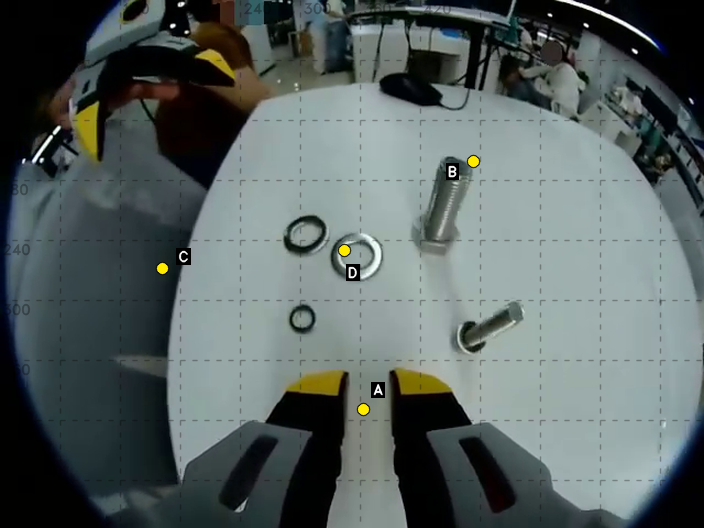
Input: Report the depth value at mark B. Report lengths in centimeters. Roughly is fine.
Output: about 21 cm
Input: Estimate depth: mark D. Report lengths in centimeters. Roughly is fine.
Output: about 17 cm
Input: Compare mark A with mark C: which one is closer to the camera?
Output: mark A
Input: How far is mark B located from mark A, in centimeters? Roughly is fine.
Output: about 25 cm
